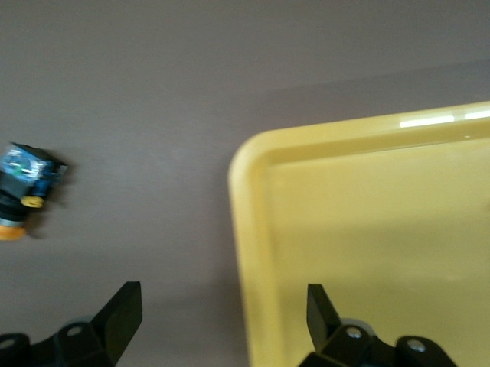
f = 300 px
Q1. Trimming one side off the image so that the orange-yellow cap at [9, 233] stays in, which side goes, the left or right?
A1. right

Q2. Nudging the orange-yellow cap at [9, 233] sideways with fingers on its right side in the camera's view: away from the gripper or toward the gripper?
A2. away from the gripper

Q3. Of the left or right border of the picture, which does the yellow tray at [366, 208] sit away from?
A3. left

